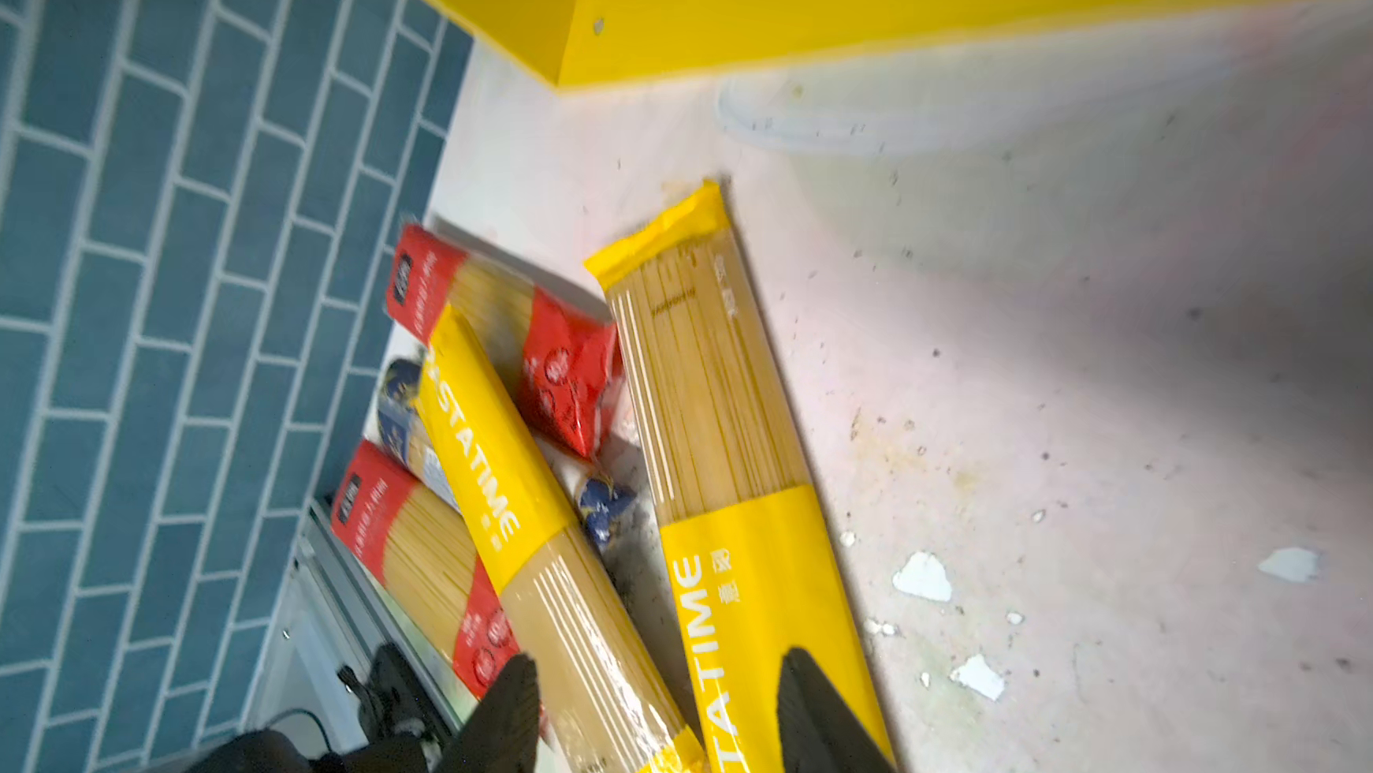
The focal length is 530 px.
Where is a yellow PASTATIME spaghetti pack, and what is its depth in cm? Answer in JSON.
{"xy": [759, 595], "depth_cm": 23.6}
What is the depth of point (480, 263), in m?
0.399
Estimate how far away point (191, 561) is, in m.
0.516
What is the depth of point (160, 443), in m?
0.469
